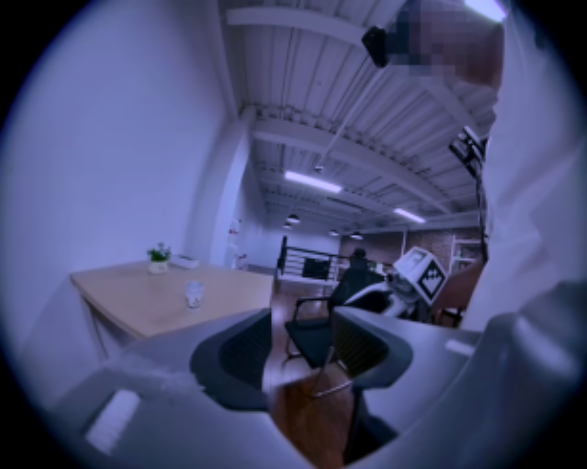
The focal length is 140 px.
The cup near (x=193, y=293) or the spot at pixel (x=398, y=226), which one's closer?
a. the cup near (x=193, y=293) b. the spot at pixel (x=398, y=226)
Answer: a
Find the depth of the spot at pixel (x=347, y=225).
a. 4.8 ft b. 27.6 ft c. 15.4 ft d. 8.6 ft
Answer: c
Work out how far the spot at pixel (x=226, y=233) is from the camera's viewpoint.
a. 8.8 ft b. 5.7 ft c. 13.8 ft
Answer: b
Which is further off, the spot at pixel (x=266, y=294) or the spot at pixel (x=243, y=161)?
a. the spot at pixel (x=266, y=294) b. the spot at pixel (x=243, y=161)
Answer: b
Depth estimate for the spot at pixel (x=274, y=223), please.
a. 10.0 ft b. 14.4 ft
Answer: b
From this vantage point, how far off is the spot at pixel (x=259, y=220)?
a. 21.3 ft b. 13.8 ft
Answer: b
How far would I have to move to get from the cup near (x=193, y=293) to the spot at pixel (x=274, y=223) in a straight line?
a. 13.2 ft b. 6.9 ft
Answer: a
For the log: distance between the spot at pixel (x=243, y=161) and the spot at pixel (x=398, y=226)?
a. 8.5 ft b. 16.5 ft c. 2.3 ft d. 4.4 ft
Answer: b
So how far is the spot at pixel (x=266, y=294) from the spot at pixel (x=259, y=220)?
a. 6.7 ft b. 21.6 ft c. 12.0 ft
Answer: c
